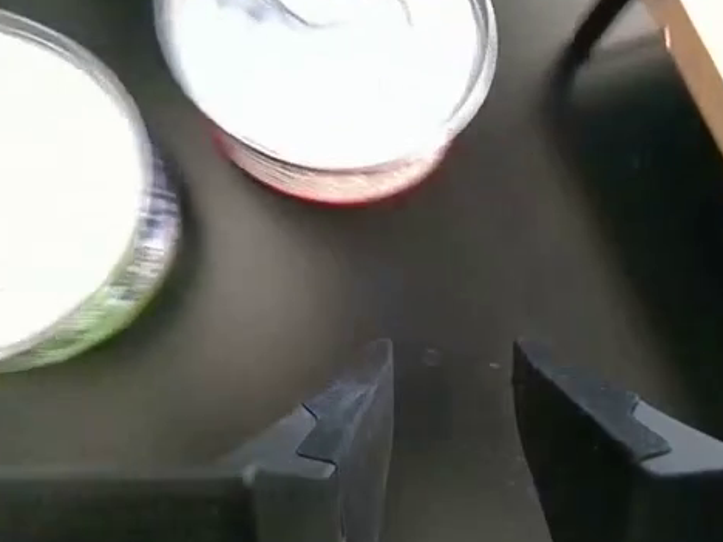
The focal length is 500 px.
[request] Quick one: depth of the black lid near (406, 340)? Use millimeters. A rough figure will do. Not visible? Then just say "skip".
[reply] skip
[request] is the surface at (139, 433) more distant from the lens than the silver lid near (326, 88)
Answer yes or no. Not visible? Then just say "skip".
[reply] yes
